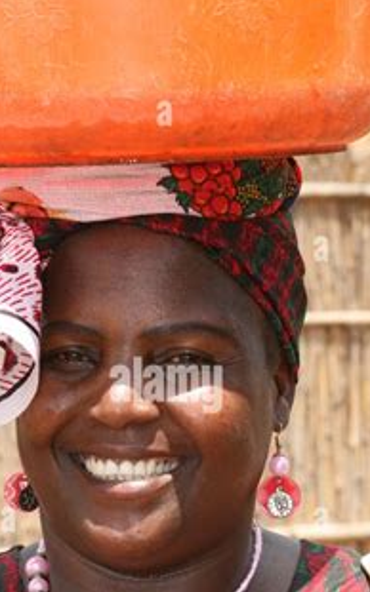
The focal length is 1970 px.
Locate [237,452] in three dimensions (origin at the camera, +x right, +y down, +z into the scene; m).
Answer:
(0.06, 0.18, 2.25)

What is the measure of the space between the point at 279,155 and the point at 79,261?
261 millimetres

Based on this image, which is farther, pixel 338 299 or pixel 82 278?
pixel 338 299

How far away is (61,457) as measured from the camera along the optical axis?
88.8 inches

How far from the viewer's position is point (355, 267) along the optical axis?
21.2 ft

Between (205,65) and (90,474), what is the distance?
516 millimetres

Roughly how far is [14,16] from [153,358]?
447 millimetres

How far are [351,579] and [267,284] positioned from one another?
37 centimetres

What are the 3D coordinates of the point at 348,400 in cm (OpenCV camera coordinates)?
(53, 34, 643)

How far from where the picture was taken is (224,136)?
2.05 m

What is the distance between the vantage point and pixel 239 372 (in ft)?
7.41

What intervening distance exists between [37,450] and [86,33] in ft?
1.72

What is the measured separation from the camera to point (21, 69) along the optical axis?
201cm

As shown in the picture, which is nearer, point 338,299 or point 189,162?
point 189,162

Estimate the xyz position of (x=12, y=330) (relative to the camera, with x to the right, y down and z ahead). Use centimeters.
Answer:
(-19, 4, 213)

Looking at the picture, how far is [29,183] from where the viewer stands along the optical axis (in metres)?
2.26

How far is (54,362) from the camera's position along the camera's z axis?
2.25 meters

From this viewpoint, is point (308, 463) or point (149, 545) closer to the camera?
point (149, 545)

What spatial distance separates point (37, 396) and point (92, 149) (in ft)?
1.09

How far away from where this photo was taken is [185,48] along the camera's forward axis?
6.51 feet

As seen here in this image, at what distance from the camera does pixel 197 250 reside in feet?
7.44
